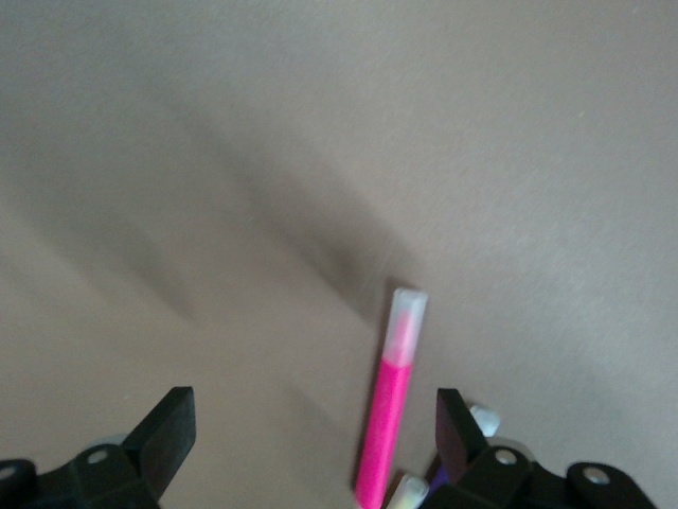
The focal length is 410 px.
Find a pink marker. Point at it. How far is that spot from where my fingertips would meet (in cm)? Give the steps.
Where the fingertips would meet: at (316, 414), depth ≈ 16.4 cm
Pink marker: at (408, 306), depth ≈ 19.4 cm
Forward = object depth − fingertip depth = 19.4 − 16.4 = 3.0 cm
Right of the fingertips ≈ 4.2 cm
Down from the fingertips ≈ -4.0 cm
Total distance = √(forward² + right² + down²) = √(3.0² + 4.2² + (-4.0)²) = 6.5 cm
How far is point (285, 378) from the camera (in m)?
0.218
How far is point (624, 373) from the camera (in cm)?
19.9
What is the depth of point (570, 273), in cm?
18.8
